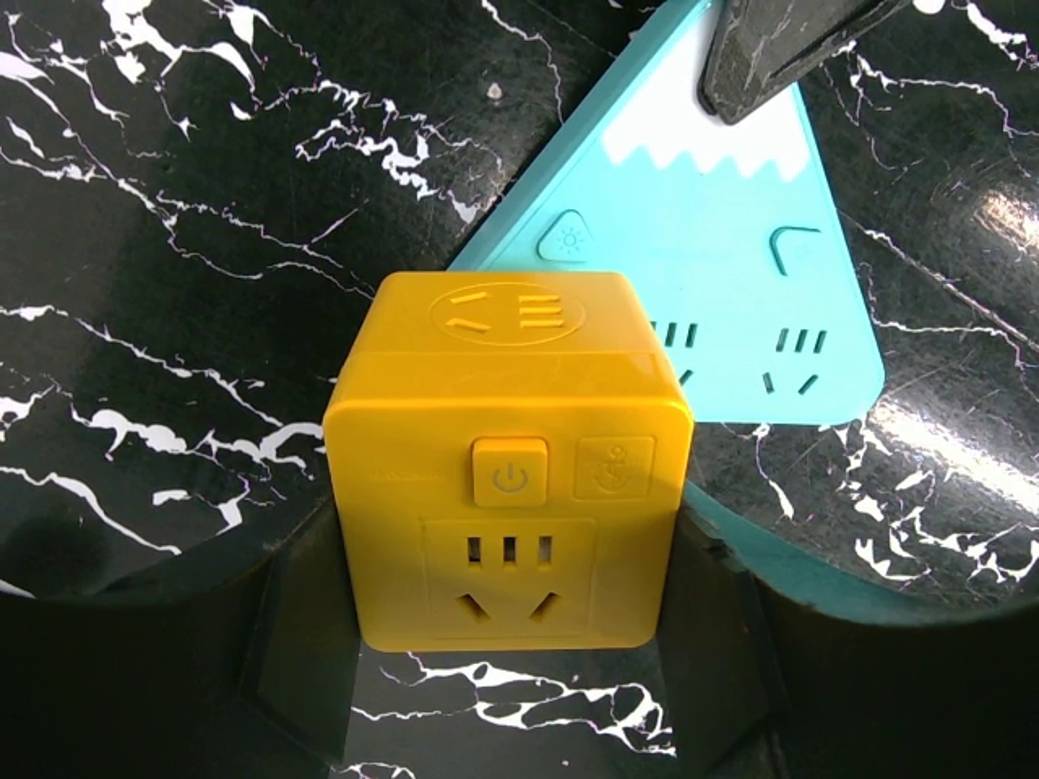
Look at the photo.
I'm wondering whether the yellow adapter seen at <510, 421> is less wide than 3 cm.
no
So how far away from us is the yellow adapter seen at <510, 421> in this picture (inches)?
3.8 in
